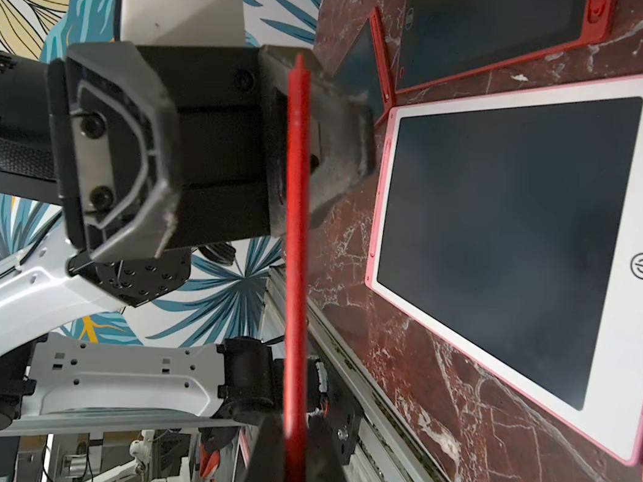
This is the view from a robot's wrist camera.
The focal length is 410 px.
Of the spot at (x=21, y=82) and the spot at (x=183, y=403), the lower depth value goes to the spot at (x=21, y=82).
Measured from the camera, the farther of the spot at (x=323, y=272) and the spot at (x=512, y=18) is the spot at (x=323, y=272).
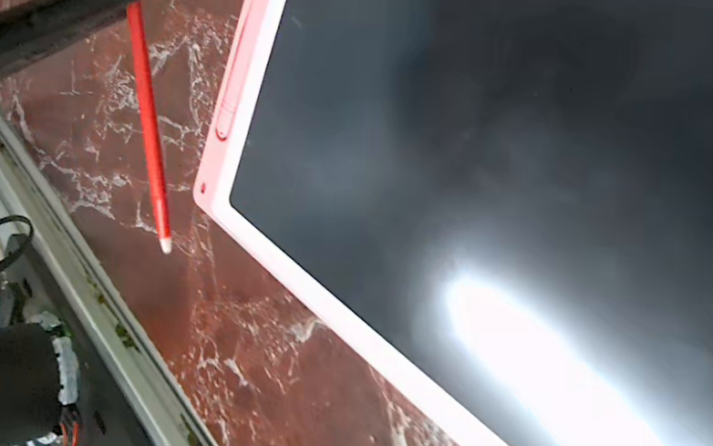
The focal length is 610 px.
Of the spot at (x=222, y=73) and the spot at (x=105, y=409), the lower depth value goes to the spot at (x=222, y=73).
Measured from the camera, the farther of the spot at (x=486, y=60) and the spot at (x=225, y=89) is the spot at (x=225, y=89).
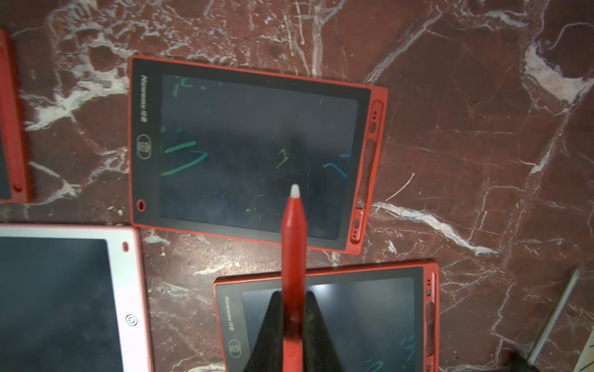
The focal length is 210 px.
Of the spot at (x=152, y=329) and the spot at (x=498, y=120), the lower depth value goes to the spot at (x=498, y=120).
